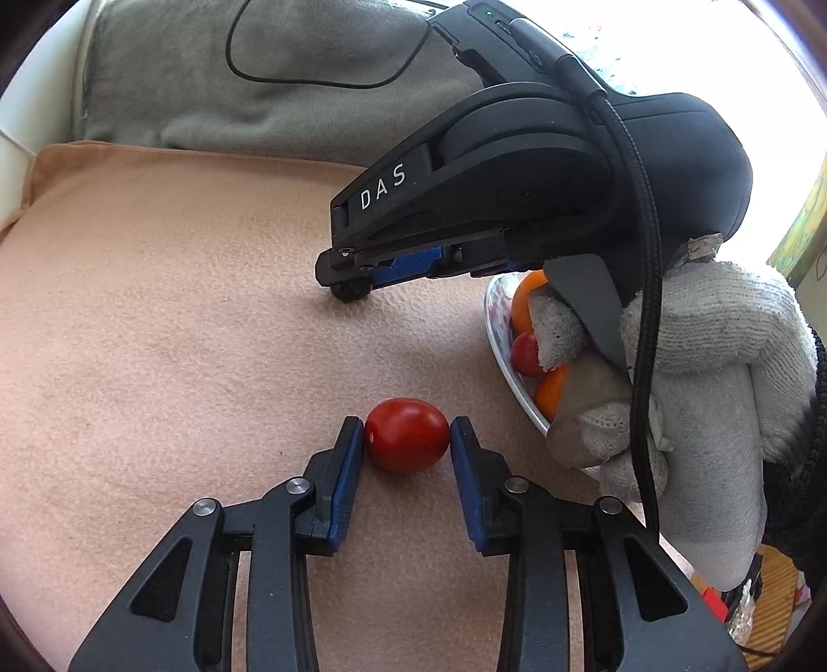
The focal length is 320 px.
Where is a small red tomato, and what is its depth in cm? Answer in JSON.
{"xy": [406, 432], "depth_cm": 11.1}
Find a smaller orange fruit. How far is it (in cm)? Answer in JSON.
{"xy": [521, 318], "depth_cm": 18.4}
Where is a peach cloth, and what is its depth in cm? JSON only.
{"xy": [179, 360], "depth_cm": 11.7}
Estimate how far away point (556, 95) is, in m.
0.048
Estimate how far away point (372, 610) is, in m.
0.083
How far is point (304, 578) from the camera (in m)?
0.051
